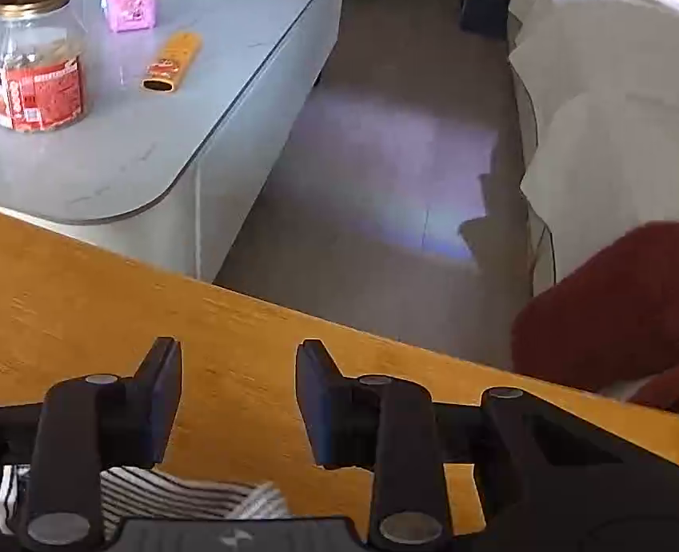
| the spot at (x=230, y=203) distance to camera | 0.78 meters |
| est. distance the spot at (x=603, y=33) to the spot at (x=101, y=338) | 1.04 meters |
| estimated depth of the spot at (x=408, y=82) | 1.66 meters |
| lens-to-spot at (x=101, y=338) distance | 0.26 meters |
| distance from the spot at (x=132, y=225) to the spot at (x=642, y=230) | 0.49 meters |
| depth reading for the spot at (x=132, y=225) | 0.50 meters |
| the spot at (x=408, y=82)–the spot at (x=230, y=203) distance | 1.05 meters |
